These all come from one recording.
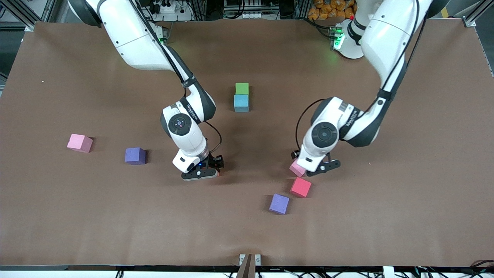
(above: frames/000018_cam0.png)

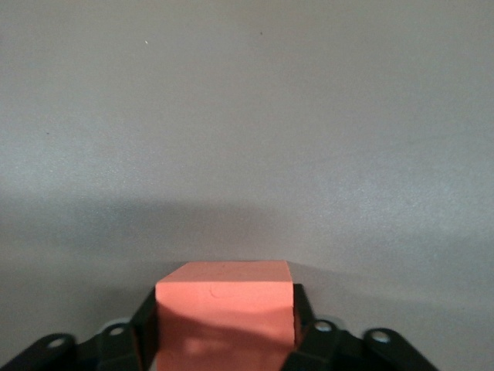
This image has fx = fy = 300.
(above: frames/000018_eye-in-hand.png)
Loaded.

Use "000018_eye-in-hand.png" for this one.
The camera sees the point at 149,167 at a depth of 0.198 m.
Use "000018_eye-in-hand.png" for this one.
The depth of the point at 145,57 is 0.203 m.
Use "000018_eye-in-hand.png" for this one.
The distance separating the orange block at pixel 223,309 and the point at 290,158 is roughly 0.101 m.
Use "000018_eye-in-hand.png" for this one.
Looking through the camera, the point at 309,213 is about 0.188 m away.
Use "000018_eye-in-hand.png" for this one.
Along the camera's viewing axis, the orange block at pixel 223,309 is 0.133 m out.
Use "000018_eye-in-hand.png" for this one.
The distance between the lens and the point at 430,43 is 0.190 m.
